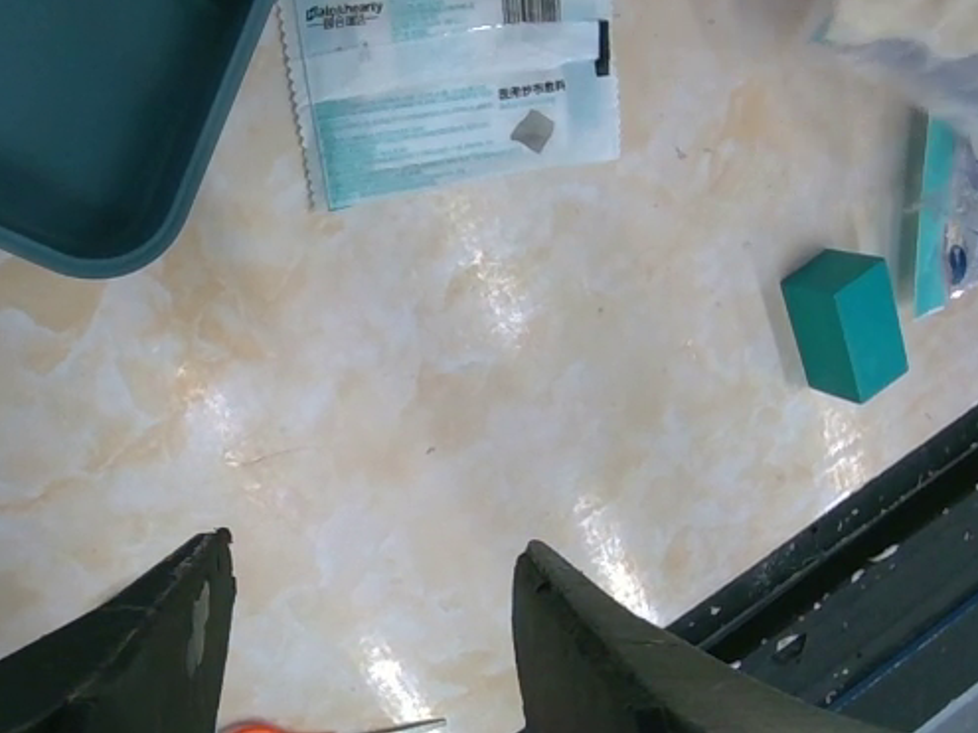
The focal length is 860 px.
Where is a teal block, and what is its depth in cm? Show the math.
Pixel: (836, 293)
Edge pixels: (829, 249), (861, 402)
Apparent size = sqrt((861 - 829)^2 + (402 - 249)^2) = 156 px
Actual size ≈ 5.8 cm
Depth = focal length * actual size / apparent size = 860 * 5.8 / 156 = 32.0 cm
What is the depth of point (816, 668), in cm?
39.6
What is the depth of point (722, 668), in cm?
9.2
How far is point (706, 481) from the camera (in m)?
0.338
